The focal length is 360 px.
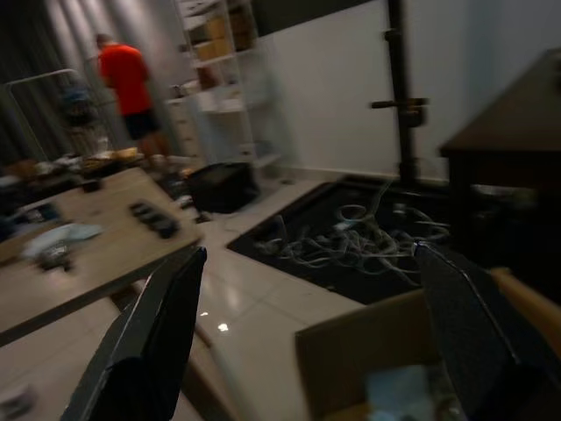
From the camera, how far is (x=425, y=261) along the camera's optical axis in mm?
103

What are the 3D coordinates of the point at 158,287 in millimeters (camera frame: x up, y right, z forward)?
(-19, -29, 84)

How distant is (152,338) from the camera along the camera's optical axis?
7.0cm

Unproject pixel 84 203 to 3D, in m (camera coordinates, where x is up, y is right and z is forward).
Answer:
(0.008, -0.529, 0.959)

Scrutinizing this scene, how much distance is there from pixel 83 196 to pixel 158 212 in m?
0.418

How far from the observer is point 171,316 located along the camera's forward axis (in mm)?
78

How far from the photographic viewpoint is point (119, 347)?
0.229 feet

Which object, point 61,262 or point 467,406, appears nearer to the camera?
point 467,406

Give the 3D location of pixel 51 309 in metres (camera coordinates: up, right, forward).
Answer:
(-0.148, -0.330, 0.511)

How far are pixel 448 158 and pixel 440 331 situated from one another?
71.5 cm

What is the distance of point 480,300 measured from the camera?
76mm

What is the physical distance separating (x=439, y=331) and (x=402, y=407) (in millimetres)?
520

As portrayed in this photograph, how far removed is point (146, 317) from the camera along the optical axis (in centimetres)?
7.5

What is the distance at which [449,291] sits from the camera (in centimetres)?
8.8

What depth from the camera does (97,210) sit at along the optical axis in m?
0.884

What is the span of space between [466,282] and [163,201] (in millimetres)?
833

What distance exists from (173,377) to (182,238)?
57.2cm

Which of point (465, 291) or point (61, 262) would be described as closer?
point (465, 291)

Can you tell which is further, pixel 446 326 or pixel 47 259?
pixel 47 259

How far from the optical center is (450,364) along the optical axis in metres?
0.086

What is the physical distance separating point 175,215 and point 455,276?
0.693 metres
